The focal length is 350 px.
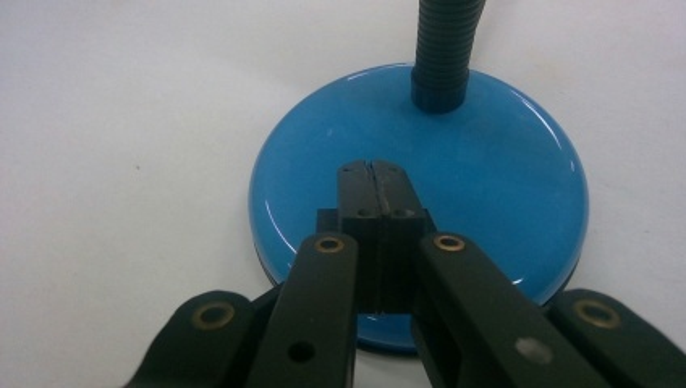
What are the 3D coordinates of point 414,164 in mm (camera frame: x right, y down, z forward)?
(29, -12, 140)

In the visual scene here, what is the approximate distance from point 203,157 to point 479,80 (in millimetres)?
147

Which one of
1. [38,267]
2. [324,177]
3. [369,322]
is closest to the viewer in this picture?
[369,322]

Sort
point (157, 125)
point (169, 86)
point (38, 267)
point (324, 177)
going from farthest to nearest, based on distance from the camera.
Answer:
point (169, 86)
point (157, 125)
point (38, 267)
point (324, 177)

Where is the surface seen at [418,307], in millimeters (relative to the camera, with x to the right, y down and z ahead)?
(18, 27, 82)

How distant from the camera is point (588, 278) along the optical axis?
132 mm

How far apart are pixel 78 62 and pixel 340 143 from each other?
242mm

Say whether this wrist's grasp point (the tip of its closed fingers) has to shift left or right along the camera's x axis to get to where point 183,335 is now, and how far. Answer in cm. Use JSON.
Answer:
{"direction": "left", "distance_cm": 3.3}

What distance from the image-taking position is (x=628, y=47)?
0.651ft

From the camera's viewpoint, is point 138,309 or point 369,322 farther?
point 138,309

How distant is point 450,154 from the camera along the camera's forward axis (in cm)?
14.1

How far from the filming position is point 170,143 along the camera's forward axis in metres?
0.202

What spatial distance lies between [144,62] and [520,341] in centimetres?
28.8

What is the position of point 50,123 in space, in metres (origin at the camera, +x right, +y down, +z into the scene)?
(-0.188, -0.045, 0.226)

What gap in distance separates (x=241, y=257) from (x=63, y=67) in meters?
0.233

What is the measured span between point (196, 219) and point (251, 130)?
0.060 metres

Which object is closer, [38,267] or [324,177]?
[324,177]

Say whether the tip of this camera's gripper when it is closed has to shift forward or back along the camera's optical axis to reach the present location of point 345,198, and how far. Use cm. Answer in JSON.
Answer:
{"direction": "back", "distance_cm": 2.3}

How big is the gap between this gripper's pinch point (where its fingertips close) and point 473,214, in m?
0.041

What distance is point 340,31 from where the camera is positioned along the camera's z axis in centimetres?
24.3

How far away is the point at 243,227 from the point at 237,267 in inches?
0.79

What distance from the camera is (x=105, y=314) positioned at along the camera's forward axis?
14.7 centimetres

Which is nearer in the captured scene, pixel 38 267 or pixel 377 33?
pixel 38 267

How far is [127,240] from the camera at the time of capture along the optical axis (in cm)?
16.7

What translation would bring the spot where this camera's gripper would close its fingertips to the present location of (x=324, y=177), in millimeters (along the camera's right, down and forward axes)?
(-16, -13, 30)

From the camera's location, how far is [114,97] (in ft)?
0.764

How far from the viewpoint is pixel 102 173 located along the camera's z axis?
0.195 meters
